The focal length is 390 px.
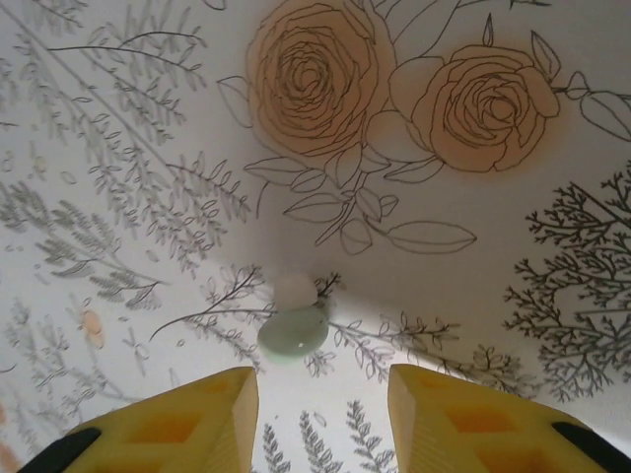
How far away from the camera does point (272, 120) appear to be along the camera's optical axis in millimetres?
104

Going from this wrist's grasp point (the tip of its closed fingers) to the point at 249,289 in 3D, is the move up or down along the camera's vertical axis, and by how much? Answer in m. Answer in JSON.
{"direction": "up", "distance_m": 0.019}

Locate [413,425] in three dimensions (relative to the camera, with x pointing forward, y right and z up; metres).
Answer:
(0.072, 0.018, -0.036)

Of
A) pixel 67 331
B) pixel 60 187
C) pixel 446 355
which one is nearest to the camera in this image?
pixel 446 355

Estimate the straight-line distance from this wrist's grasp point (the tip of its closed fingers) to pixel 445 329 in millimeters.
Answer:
34

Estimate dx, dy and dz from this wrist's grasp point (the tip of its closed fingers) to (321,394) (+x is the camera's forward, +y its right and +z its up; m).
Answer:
(0.027, 0.000, -0.014)

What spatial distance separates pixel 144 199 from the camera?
5.18 inches

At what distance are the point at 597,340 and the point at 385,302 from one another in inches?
1.88

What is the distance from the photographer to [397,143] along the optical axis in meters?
0.091

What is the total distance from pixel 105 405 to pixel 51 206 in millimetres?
93

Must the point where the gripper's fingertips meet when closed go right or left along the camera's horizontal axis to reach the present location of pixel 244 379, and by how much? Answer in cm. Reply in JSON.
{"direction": "left", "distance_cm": 1.7}

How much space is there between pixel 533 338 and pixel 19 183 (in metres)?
0.197

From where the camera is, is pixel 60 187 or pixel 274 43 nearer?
pixel 274 43

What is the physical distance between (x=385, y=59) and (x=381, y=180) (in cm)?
2.8

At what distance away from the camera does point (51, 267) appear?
16.6 centimetres

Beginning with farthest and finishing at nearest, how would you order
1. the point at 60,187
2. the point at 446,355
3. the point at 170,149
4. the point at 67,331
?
the point at 67,331 > the point at 60,187 > the point at 170,149 > the point at 446,355

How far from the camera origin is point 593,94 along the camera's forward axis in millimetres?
73

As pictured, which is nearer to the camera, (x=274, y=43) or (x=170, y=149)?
(x=274, y=43)

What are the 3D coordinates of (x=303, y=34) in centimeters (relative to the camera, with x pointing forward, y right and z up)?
(9.4, -0.4, 5.0)

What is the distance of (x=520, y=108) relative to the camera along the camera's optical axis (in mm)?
79

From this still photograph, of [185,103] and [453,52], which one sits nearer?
[453,52]

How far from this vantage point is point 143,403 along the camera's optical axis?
72 millimetres

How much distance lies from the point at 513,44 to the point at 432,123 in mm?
21

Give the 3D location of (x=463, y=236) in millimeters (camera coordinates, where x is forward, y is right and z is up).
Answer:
(90, 34, 0)

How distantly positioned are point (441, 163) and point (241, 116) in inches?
2.20

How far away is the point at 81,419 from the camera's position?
0.189 meters

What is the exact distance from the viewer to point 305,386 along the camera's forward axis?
12.2cm
